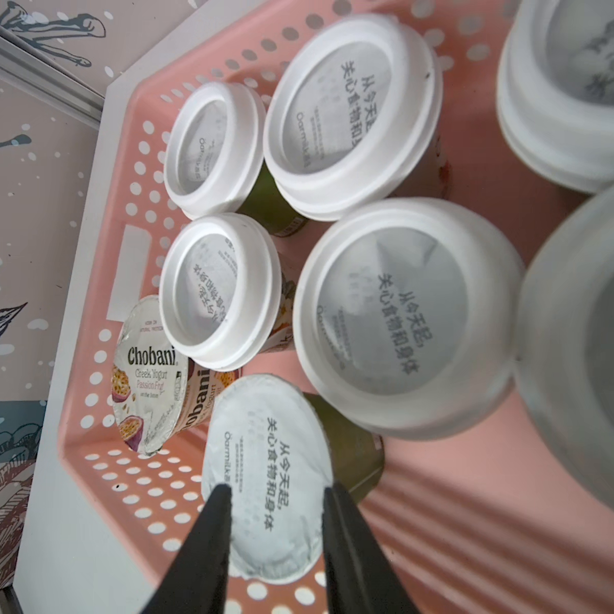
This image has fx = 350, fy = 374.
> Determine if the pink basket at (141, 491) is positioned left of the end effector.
yes
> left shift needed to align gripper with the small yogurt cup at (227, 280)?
yes
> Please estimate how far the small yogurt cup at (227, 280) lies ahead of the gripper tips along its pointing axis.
8.5 centimetres
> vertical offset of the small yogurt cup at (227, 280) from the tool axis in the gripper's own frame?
up by 2.6 centimetres
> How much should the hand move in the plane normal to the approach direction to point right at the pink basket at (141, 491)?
left by 7.6 centimetres / down by 8.7 centimetres
